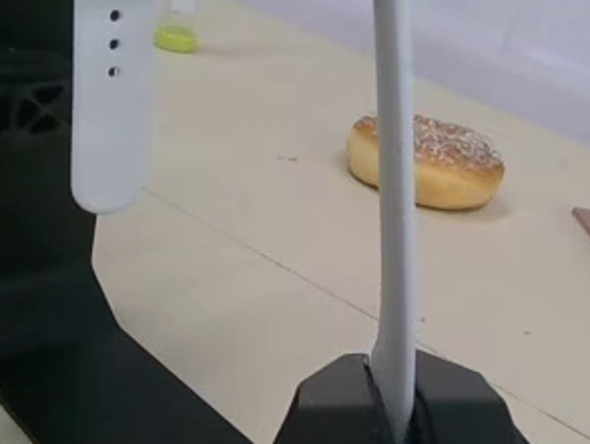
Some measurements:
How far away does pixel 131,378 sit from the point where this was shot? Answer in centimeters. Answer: Around 25.0 centimeters.
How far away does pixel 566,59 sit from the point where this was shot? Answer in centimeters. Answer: Around 81.8 centimeters.
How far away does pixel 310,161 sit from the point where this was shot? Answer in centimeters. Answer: Around 47.3 centimeters.
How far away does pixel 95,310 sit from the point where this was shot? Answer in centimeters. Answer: Around 27.0 centimeters.
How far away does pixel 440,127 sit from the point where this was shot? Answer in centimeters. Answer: Around 47.6 centimeters.
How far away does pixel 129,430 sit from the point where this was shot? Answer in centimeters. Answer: Around 22.9 centimeters.
